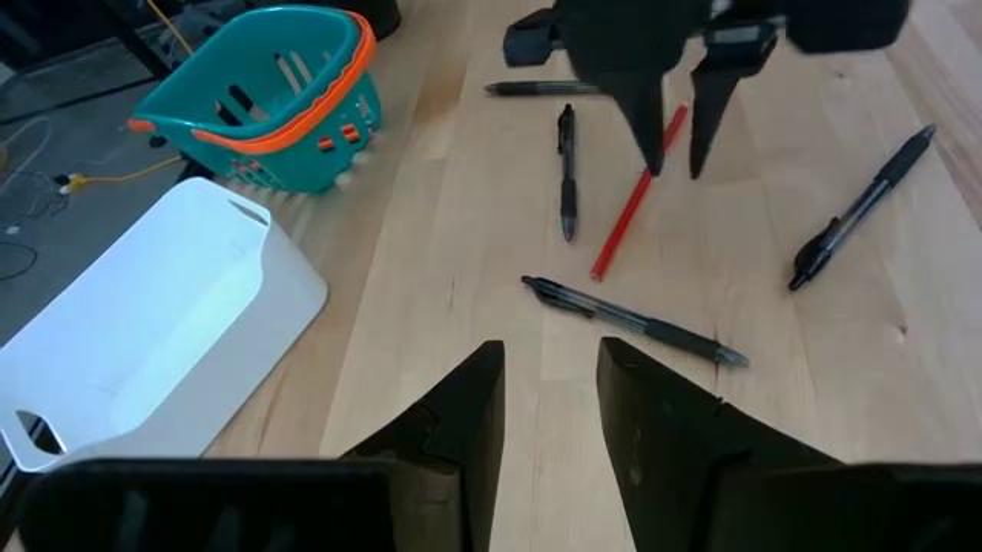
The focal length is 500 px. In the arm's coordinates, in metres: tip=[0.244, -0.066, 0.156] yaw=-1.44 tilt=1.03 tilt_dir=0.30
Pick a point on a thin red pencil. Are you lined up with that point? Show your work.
Thin red pencil: pixel (632, 207)
Going straight down, the gripper lands at: (609, 527)
Error right in the image ≈ 0.043 m
Error up in the image ≈ 0.195 m
Image right, in the arm's axes = (cos(yaw), sin(yaw)) = (cos(-1.44), sin(-1.44)) = (0.130, -0.991)
Image up, in the arm's axes = (-sin(yaw), cos(yaw)) = (0.991, 0.130)
Move = error right · image right + error up · image up = 0.043 · (0.130, -0.991) + 0.195 · (0.991, 0.130) = (0.199, -0.017) m
Target = tip + move = (0.244, -0.066) + (0.199, -0.017) = (0.443, -0.083) m
Length of the move = √(0.199² + (-0.017)²) = 0.200 m
Lined up (within 0.02 m)? 0.200 ≥ 0.02, so no
